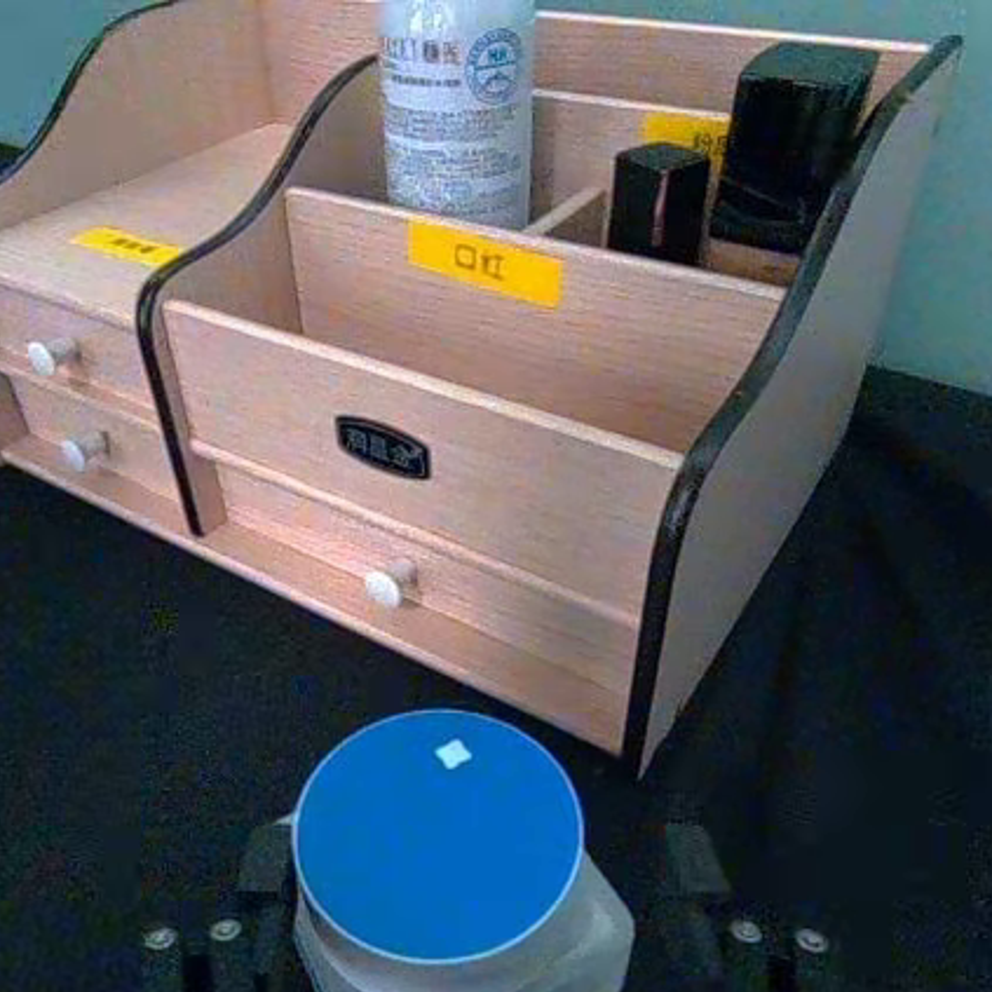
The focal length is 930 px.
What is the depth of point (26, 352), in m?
0.329
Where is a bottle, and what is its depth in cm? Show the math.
Location: (453, 57)
Opposite edges: (385, 114), (531, 114)
Apparent span = 531 − 385 = 146 px
Physical span ≈ 4.2 cm
Depth = focal length × physical span / apparent span = 930 × 4.2 / 146 = 26.8 cm
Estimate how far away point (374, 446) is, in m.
0.244
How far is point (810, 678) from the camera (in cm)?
26.2
